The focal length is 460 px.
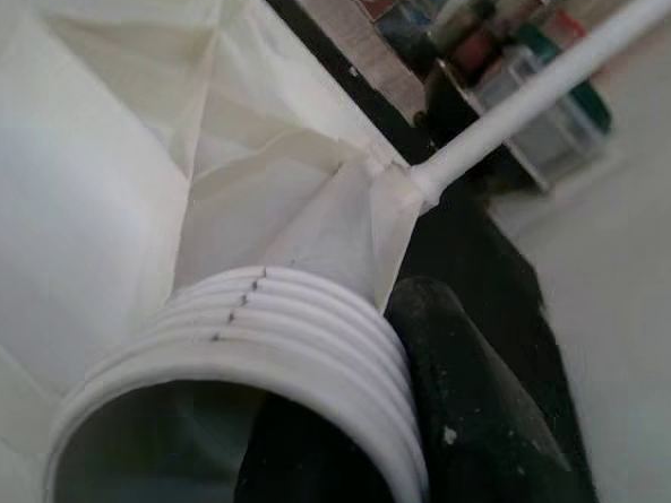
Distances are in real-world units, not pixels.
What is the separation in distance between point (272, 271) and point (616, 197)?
906mm

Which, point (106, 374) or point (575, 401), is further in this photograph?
point (575, 401)

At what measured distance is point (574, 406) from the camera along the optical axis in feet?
1.79

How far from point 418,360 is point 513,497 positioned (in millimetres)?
21

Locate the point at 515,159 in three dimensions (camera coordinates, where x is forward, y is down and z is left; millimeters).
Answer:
(929, -186, -362)

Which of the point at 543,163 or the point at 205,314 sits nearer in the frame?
the point at 205,314

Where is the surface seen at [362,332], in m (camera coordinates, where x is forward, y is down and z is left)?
(0.067, 0.012, -0.004)

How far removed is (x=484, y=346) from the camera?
70mm

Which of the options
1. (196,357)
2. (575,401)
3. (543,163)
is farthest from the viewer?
(543,163)

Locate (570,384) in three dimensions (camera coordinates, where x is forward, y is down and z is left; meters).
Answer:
(0.596, 0.173, -0.305)

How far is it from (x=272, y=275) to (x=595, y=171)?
100.0 centimetres

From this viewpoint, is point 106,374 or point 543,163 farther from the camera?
point 543,163

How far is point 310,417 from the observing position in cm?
5.7

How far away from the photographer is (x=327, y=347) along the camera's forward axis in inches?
2.44

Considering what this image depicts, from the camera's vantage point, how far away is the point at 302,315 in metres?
0.07

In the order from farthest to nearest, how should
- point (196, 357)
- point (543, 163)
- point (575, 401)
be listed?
1. point (543, 163)
2. point (575, 401)
3. point (196, 357)

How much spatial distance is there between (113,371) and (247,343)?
18 mm

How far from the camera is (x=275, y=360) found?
58mm

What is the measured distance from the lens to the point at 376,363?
2.49 inches

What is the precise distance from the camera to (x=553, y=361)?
23.26 inches

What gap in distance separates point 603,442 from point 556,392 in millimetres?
70

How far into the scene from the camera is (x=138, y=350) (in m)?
0.06
